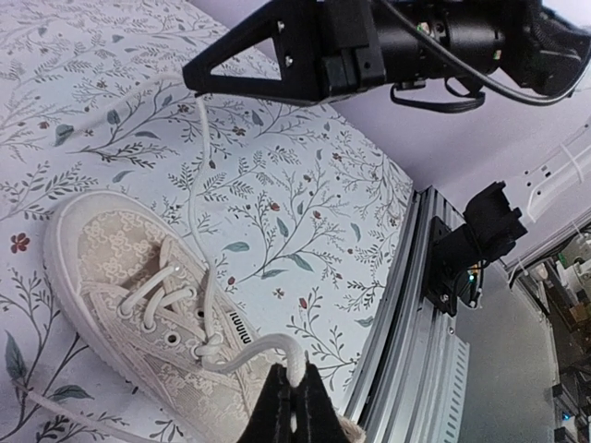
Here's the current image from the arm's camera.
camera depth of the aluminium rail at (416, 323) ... 34.5 centimetres
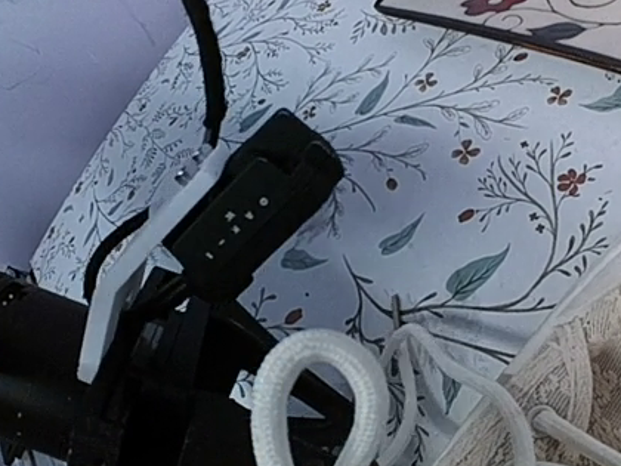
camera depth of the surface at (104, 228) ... 45.1 centimetres
